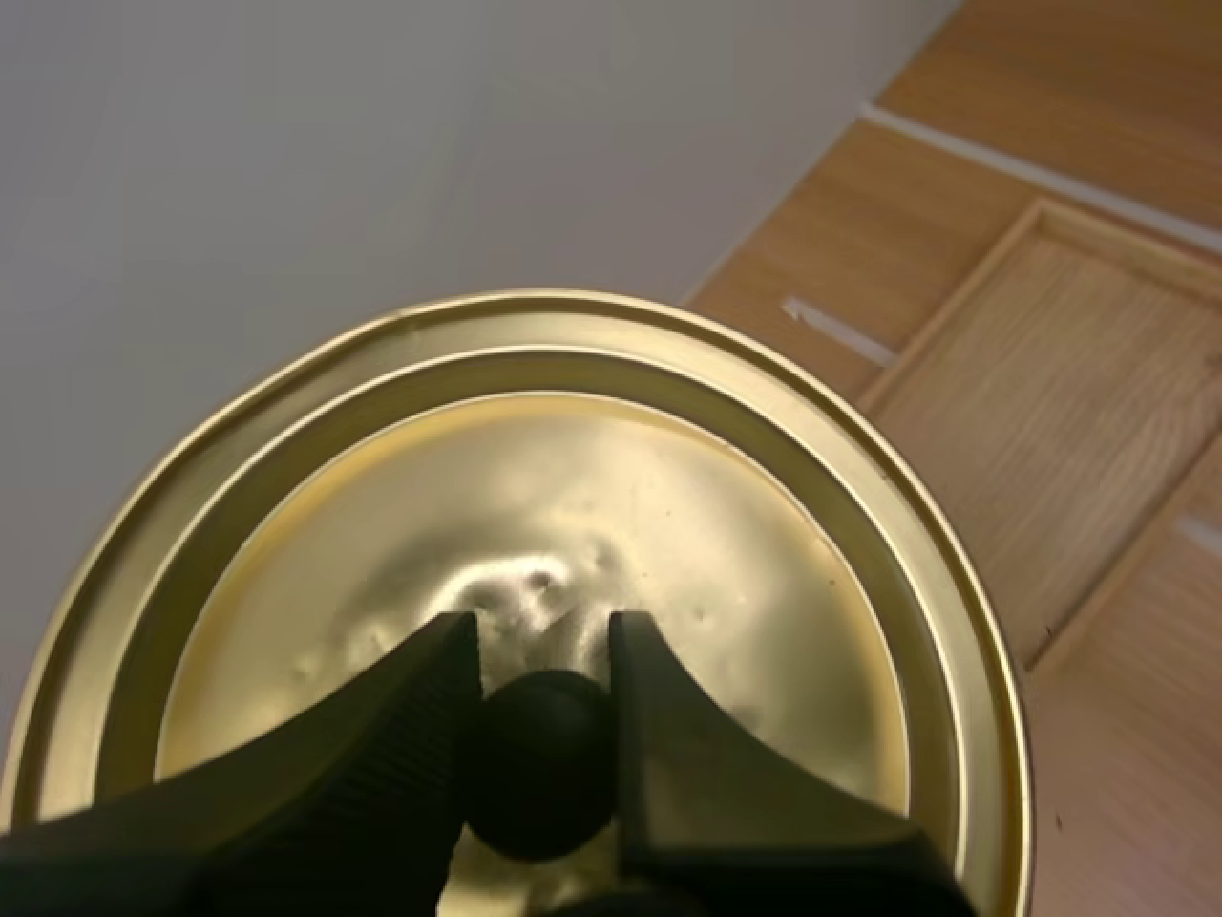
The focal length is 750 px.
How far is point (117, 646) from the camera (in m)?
0.123
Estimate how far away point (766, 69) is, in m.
0.439
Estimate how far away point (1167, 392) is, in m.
0.396
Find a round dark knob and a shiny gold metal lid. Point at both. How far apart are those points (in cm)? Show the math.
Round dark knob: pixel (537, 753), depth ~ 11.0 cm
Shiny gold metal lid: pixel (545, 459), depth ~ 14.5 cm
Gap across the image ~ 4.4 cm
Depth gap = 14.5 - 11.0 = 3.5 cm
Distance = sqrt(gap across the image**2 + depth gap**2) = sqrt(4.4**2 + 3.5**2) = 5.6 cm
